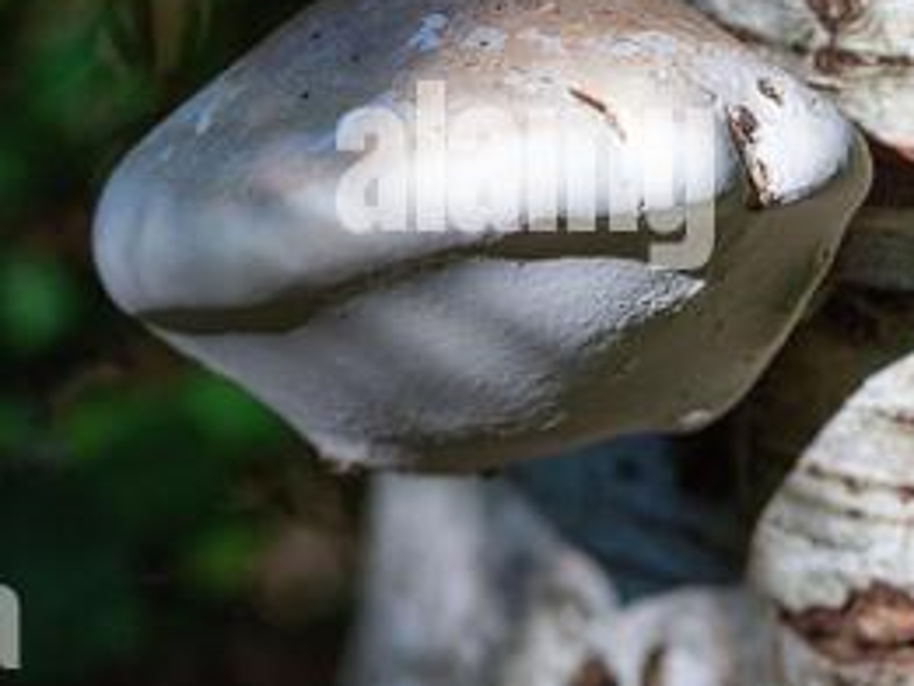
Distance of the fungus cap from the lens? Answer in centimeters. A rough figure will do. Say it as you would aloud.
fifty-six centimetres
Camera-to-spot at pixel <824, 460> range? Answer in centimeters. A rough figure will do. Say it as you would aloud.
sixty-nine centimetres
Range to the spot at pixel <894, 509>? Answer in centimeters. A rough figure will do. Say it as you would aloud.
sixty-eight centimetres
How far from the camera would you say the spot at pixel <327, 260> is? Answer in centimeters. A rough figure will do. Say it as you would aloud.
fifty-seven centimetres
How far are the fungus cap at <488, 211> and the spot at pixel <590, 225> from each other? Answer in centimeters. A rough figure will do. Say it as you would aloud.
two centimetres
